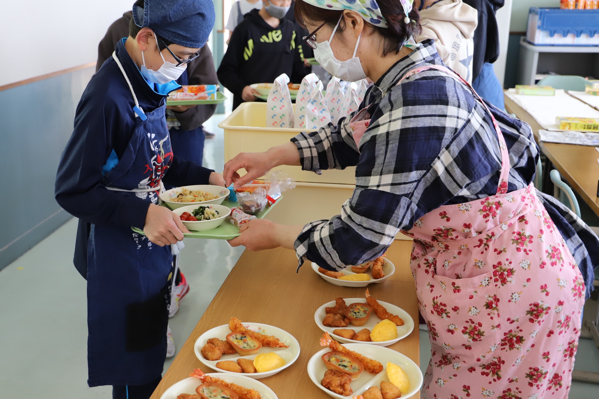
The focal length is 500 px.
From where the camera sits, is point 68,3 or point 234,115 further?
point 68,3

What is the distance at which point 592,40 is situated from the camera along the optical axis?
5.89m

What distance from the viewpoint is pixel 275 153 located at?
1.53 meters

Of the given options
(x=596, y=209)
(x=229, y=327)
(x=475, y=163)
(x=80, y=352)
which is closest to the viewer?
(x=475, y=163)

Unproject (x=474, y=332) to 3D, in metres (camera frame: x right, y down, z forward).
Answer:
(0.40, 0.30, 1.14)

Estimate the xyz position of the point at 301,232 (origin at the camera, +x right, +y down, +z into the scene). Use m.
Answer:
(0.00, 0.07, 1.14)

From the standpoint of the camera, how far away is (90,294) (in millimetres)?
1460

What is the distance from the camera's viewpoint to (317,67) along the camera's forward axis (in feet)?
12.3

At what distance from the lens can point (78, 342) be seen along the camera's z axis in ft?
8.09

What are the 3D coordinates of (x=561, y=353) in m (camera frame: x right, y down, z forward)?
(0.63, 0.37, 1.19)

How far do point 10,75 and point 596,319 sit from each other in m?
3.62

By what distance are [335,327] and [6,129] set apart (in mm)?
2728

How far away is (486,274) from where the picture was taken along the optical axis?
1.11 metres

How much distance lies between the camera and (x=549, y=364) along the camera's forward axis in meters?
1.16

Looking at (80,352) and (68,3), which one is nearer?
(80,352)

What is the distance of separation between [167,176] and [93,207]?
0.47 metres

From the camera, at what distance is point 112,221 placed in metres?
1.33

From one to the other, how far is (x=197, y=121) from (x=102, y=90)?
4.92ft

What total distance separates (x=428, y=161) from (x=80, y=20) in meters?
3.83

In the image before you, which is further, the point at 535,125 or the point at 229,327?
the point at 535,125

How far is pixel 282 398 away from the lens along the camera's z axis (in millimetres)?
1009

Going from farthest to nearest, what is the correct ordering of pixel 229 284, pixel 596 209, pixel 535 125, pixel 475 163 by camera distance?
pixel 535 125 > pixel 596 209 > pixel 229 284 > pixel 475 163

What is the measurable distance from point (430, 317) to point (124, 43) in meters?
1.12
